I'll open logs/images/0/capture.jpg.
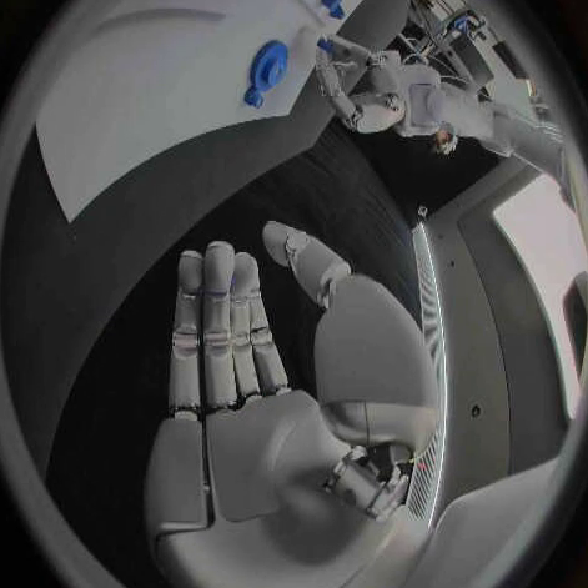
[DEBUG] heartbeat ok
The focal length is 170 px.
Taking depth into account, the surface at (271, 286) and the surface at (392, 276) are 45.7in apart.
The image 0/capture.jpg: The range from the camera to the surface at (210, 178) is 9.6in.
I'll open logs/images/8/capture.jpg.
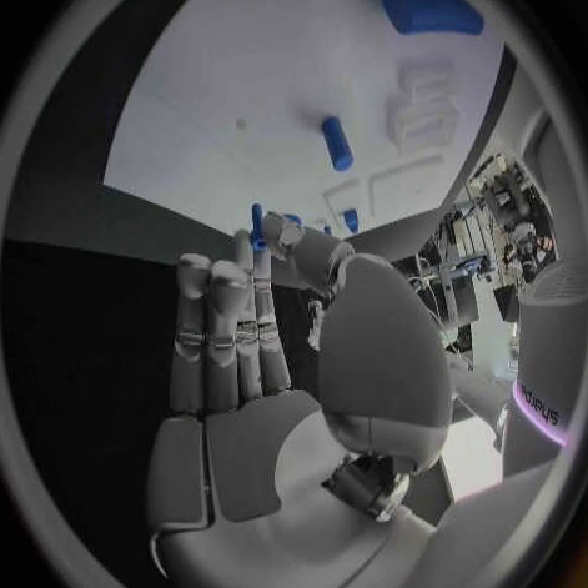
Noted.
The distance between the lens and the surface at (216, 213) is 8.2in.
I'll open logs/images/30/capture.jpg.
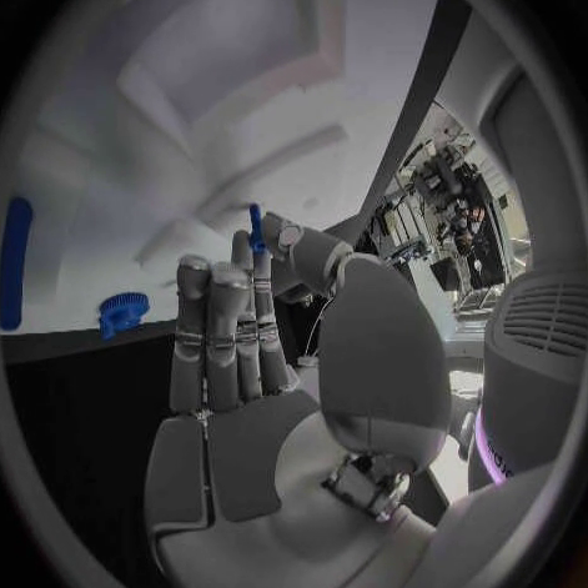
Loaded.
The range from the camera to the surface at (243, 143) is 2.9in.
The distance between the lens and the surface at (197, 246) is 5.3in.
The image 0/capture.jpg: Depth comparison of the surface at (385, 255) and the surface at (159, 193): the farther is the surface at (385, 255).
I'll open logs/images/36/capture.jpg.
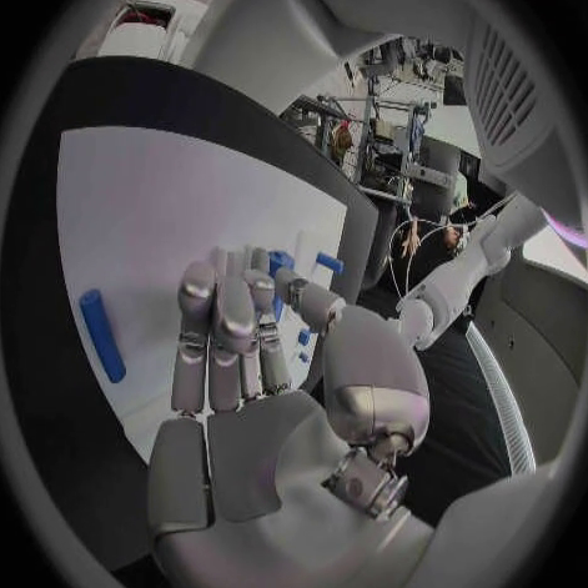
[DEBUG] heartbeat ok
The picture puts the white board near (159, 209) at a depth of 3.2in.
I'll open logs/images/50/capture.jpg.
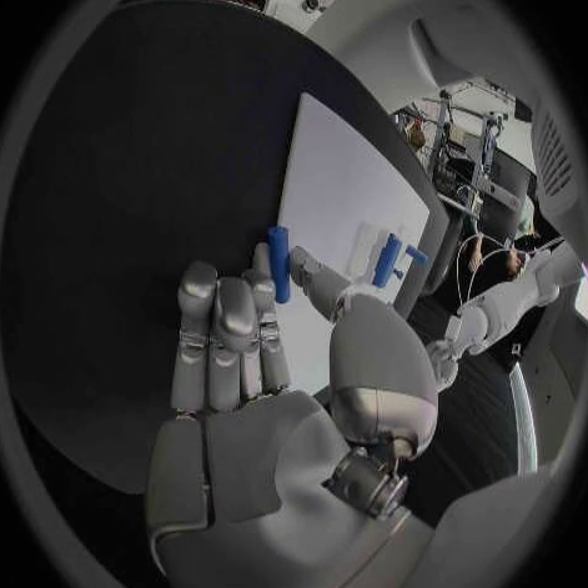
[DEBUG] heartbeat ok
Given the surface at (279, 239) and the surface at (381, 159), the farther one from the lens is the surface at (381, 159).
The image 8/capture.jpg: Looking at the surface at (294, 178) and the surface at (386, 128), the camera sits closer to the surface at (386, 128).
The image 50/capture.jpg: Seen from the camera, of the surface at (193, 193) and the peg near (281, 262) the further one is the peg near (281, 262).
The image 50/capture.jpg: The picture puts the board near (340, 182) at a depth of 5.4in.
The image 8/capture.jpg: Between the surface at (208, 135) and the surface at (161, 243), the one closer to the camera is the surface at (208, 135).
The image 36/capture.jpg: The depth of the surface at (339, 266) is 9.6in.
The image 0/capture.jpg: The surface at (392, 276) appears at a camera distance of 51.6in.
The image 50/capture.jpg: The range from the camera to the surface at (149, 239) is 3.2in.
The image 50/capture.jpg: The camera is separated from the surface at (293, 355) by 8.8in.
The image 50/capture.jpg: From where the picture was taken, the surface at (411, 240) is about 11.5in away.
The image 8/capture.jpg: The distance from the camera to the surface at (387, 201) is 9.5in.
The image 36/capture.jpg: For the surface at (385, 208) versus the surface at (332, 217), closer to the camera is the surface at (332, 217).
